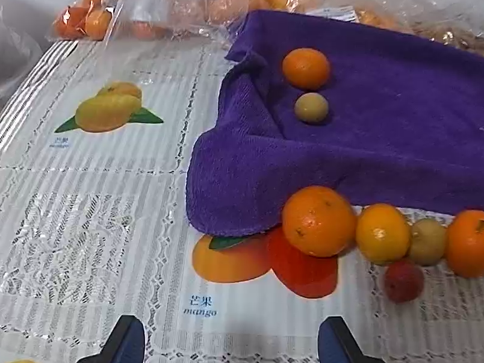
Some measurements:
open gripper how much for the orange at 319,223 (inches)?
1.6 inches.

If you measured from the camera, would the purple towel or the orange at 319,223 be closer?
The orange.

